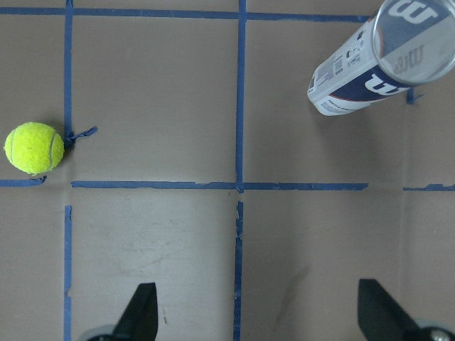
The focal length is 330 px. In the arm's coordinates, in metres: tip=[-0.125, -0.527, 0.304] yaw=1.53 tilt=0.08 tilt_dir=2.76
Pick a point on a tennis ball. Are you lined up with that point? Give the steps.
Tennis ball: at (33, 148)
Spot straight below the gripper: (232, 205)
Error right in the image ~ -0.244 m
Error up in the image ~ 0.079 m
Image right, in the arm's axes = (cos(yaw), sin(yaw)) = (cos(1.53), sin(1.53)) = (0.041, 0.999)
Image up, in the arm's axes = (-sin(yaw), cos(yaw)) = (-0.999, 0.041)
Move = error right * image right + error up * image up = -0.244 * (0.041, 0.999) + 0.079 * (-0.999, 0.041) = (-0.089, -0.241) m
Goal = tip + move = (-0.125, -0.527) + (-0.089, -0.241) = (-0.214, -0.768) m
Distance to move = sqrt((-0.089)**2 + (-0.241)**2) = 0.257 m
Lined up (within 0.02 m)? 0.257 >= 0.02, so no
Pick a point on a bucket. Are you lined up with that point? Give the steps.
Bucket: at (369, 71)
Spot straight below the gripper: (232, 205)
Error right in the image ~ 0.118 m
Error up in the image ~ 0.142 m
Image right, in the arm's axes = (cos(yaw), sin(yaw)) = (cos(1.53), sin(1.53)) = (0.041, 0.999)
Image up, in the arm's axes = (-sin(yaw), cos(yaw)) = (-0.999, 0.041)
Move = error right * image right + error up * image up = 0.118 * (0.041, 0.999) + 0.142 * (-0.999, 0.041) = (-0.137, 0.124) m
Goal = tip + move = (-0.125, -0.527) + (-0.137, 0.124) = (-0.262, -0.403) m
Distance to move = sqrt((-0.137)**2 + 0.124**2) = 0.185 m
Lined up (within 0.02 m)? 0.185 >= 0.02, so no
